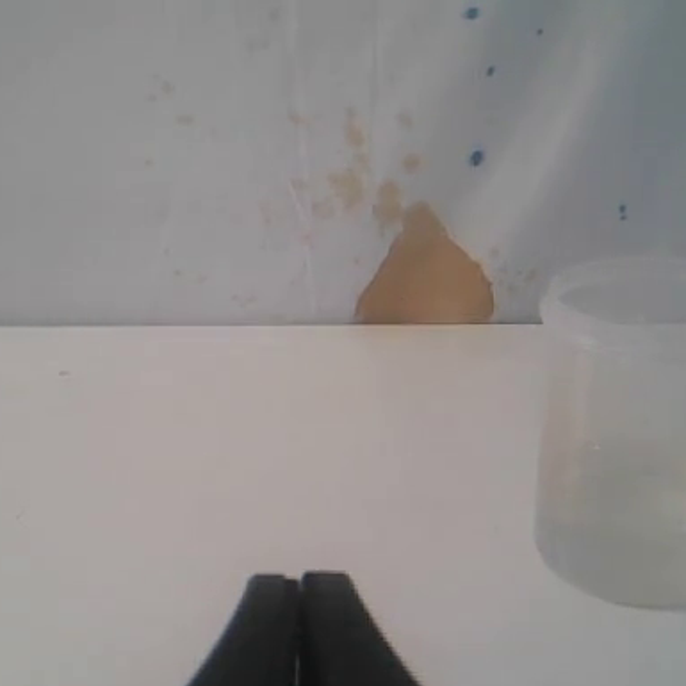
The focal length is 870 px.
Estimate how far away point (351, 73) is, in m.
0.626
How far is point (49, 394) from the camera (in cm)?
62.1
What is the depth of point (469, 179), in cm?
65.5
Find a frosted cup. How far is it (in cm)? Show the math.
Location: (651, 437)
Edges: (658, 607), (664, 259)
Size in the image = √((664 − 658)² + (607 − 259)²) = 348 px
Real size ≈ 16.0 cm
Distance from the camera = focal length × real size / size in the image = 870 × 16.0 / 348 = 40.0 cm
